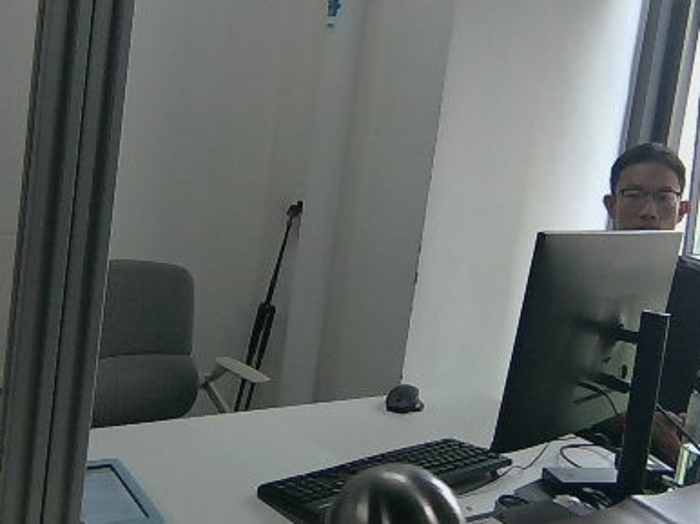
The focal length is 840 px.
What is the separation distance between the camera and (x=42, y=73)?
58.4cm

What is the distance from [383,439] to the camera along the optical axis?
155.9 cm

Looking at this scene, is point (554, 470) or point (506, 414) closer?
point (506, 414)

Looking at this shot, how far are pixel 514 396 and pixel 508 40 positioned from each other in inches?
68.90

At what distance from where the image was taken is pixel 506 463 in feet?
4.82

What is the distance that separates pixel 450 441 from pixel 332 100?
149.4 cm

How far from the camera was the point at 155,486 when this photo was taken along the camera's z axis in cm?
124.7

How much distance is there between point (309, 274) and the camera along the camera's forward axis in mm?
2853

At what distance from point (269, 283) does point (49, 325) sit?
254.2 cm

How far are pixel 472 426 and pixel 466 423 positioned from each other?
0.01 metres

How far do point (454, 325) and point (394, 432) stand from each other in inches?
46.43

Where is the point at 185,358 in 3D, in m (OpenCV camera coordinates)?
(-0.455, 0.266, 2.344)

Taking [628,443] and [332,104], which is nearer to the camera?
[628,443]

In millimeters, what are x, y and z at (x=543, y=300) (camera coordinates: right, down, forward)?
(267, 52, 1176)

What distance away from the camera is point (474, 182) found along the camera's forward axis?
2690mm

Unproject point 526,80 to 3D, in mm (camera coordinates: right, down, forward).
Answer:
(579, -595, 2757)

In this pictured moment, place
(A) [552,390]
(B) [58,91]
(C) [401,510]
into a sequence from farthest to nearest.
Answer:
(A) [552,390] → (B) [58,91] → (C) [401,510]

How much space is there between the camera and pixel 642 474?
133.5 cm

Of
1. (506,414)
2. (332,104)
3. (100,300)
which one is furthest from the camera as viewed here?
(332,104)

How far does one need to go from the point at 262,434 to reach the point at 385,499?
1.40m

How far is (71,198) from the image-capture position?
603 millimetres

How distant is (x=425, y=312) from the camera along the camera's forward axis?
104.65 inches

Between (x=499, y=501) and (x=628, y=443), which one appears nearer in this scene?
(x=499, y=501)
